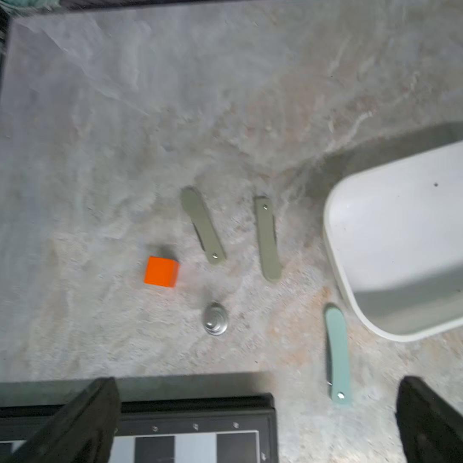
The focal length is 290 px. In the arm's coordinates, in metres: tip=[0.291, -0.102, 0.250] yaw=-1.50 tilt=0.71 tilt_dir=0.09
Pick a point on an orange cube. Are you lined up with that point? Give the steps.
Orange cube: at (162, 271)
Going straight down, the gripper lands at: (257, 325)
Gap right in the picture ≈ -0.106 m
Gap up in the picture ≈ 0.058 m
Picture right, in the arm's axes = (cos(yaw), sin(yaw)) = (cos(-1.50), sin(-1.50)) = (0.071, -0.997)
Picture up, in the arm's axes = (-sin(yaw), cos(yaw)) = (0.997, 0.071)
Move = gap right × picture right + gap up × picture up = -0.106 × (0.071, -0.997) + 0.058 × (0.997, 0.071) = (0.050, 0.110) m
New position = tip + move = (0.291, -0.102) + (0.050, 0.110) = (0.341, 0.008) m
Distance to move = √(0.050² + 0.110²) = 0.121 m
Lined up (within 0.02 m)? 0.121 ≥ 0.02, so no
